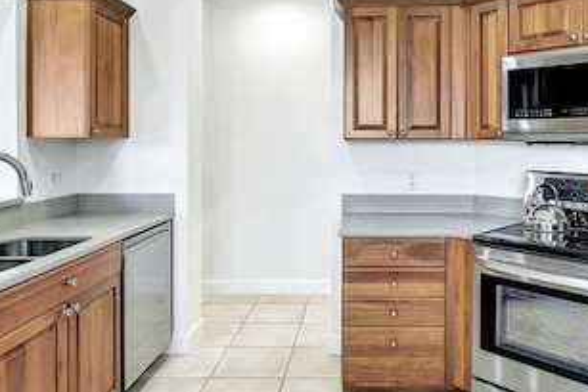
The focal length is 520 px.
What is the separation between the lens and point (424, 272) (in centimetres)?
280

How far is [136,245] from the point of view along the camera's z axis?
3.10 m

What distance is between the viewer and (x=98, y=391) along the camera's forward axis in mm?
2768

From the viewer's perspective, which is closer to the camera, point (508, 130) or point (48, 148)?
point (508, 130)

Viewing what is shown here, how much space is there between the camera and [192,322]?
384 cm

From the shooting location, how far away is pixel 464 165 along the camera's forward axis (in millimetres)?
3320

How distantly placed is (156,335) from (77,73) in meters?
1.63

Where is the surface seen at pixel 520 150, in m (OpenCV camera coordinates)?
(1.41, -0.29, 3.09)

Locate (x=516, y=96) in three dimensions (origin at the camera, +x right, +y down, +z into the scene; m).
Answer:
(1.22, -0.54, 2.70)

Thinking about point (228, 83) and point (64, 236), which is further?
point (228, 83)

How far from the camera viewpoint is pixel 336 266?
11.5ft

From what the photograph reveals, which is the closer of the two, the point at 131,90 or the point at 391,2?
the point at 391,2

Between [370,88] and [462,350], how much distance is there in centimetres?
155

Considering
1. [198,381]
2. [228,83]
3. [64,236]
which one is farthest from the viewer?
[228,83]

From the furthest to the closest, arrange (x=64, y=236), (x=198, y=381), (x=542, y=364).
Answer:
(x=198, y=381), (x=64, y=236), (x=542, y=364)

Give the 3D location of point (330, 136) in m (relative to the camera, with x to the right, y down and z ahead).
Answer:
(0.26, -0.40, 3.45)

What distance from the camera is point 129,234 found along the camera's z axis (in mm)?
2983

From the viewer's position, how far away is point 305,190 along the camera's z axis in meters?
4.84

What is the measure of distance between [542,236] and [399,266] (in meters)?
0.76

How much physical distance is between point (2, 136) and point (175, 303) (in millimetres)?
1475

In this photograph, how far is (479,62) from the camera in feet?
9.43

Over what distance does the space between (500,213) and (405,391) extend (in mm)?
1203

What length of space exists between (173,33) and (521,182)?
246cm
